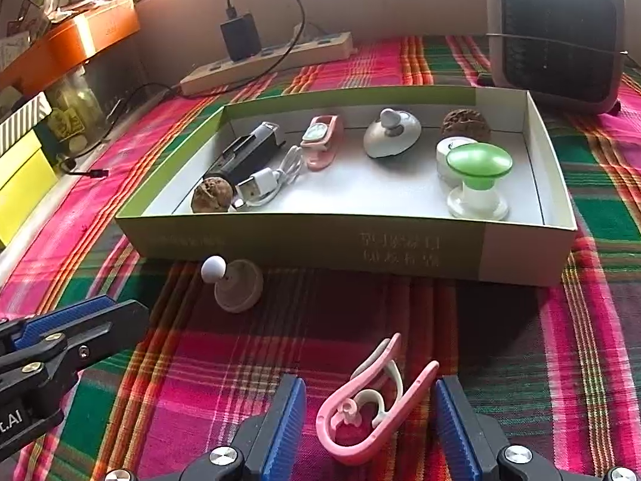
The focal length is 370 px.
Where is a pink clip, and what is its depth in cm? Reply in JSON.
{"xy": [344, 404], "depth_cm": 11.7}
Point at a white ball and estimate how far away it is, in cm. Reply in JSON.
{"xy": [214, 267], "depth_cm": 14.6}
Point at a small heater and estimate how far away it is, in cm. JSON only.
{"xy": [555, 17], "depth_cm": 19.3}
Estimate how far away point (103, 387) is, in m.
0.151
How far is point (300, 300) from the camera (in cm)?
16.7
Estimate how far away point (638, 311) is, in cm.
13.6
